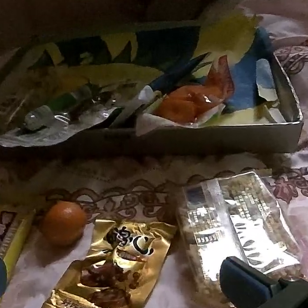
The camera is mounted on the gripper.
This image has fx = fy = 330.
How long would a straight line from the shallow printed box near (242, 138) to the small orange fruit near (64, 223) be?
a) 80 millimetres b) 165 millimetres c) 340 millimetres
b

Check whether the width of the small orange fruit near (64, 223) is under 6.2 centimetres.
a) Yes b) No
a

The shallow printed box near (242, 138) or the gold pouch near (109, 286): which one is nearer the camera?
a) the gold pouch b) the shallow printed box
a

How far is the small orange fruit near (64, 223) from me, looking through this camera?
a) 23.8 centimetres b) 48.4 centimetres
a

